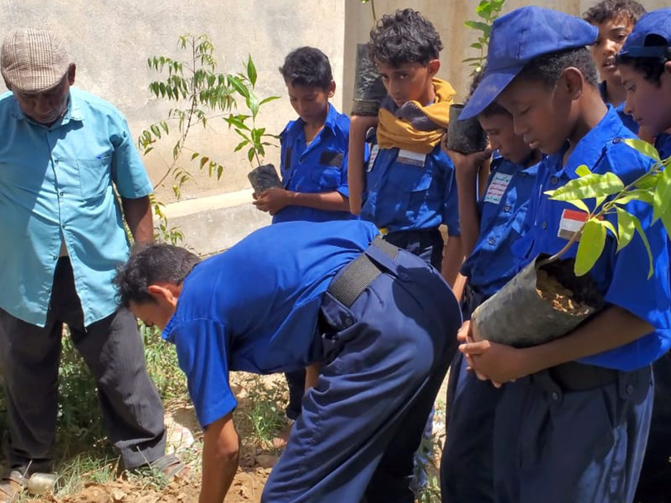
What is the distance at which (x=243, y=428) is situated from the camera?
4130 millimetres

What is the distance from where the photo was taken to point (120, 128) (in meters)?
3.66

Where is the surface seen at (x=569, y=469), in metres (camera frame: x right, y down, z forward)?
(0.52, 0.48, 1.86)

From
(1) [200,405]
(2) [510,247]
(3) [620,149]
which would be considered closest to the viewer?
(3) [620,149]

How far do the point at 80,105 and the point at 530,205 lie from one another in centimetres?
214

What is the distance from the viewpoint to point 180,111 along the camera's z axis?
200 inches

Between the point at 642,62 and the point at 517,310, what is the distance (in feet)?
2.42

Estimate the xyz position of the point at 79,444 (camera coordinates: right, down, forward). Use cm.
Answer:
(-120, 91, 401)

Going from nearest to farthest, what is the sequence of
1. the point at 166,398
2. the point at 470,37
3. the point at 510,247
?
the point at 510,247 → the point at 166,398 → the point at 470,37

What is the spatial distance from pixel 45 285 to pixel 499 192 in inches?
74.9

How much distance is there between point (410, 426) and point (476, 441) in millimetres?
273

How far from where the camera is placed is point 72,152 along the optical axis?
349cm

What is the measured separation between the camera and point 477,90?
75.9 inches

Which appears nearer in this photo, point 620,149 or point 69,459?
point 620,149

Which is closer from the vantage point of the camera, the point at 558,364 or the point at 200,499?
the point at 558,364

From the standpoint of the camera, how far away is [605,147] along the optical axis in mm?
1809

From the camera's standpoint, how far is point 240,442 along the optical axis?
4.00 m

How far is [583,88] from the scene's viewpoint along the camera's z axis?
6.14 feet

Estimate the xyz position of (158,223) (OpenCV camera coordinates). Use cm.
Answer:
(-102, -16, 491)

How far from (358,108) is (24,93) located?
136cm

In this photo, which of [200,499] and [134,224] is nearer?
[200,499]

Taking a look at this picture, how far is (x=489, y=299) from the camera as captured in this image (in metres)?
1.91

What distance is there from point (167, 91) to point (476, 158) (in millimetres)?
2141
